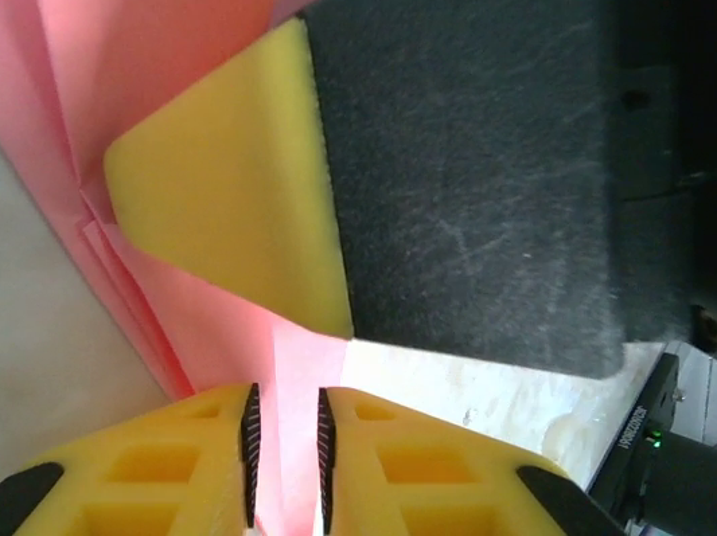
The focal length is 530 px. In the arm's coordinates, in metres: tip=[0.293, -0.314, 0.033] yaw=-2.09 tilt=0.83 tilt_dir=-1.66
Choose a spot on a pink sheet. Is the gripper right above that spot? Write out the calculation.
Pink sheet: pixel (71, 8)
Where the gripper would land: (226, 379)
Error right in the picture ≈ -0.029 m
Error up in the picture ≈ 0.066 m
Picture right, in the arm's axes = (cos(yaw), sin(yaw)) = (cos(-2.09), sin(-2.09)) = (-0.496, -0.868)
Picture up, in the arm's axes = (-sin(yaw), cos(yaw)) = (0.868, -0.496)
Move = error right * picture right + error up * picture up = -0.029 * (-0.496, -0.868) + 0.066 * (0.868, -0.496) = (0.072, -0.008) m
Goal = tip + move = (0.293, -0.314) + (0.072, -0.008) = (0.365, -0.322) m
Distance to move = sqrt(0.072^2 + (-0.008)^2) = 0.072 m
Lined up (within 0.02 m)? 0.072 >= 0.02, so no
